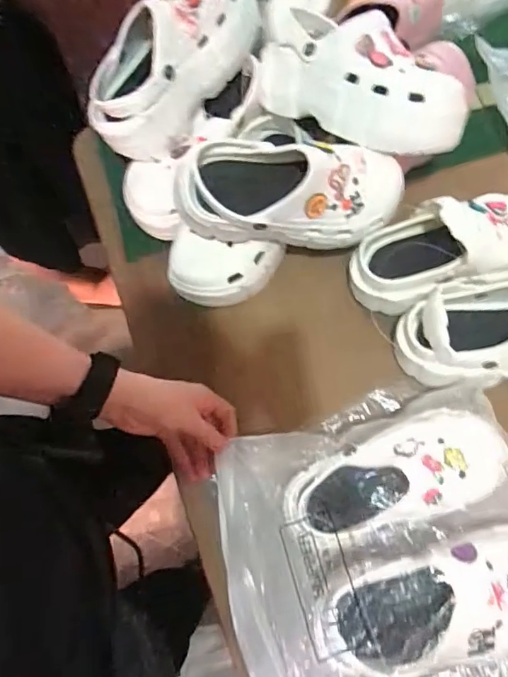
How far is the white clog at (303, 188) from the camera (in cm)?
57.3
